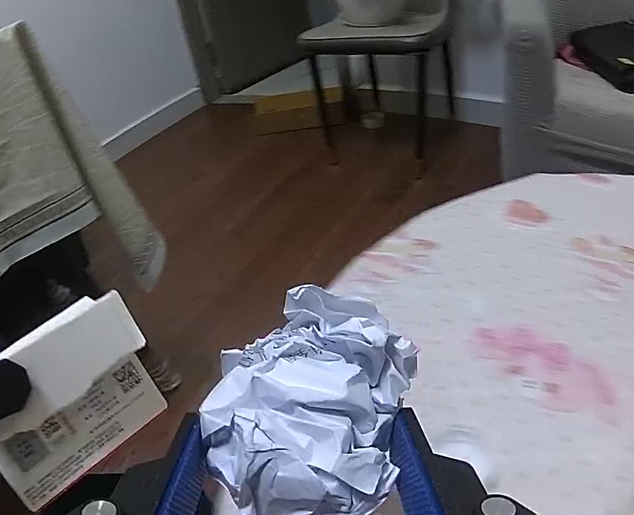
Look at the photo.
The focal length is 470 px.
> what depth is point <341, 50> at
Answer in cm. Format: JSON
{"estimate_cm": 123}
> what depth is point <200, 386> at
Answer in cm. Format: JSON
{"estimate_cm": 88}
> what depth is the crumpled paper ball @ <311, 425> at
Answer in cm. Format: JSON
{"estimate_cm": 10}
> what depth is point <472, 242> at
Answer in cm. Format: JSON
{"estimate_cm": 28}
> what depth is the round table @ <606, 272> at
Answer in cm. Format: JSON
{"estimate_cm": 24}
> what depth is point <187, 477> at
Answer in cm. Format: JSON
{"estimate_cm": 9}
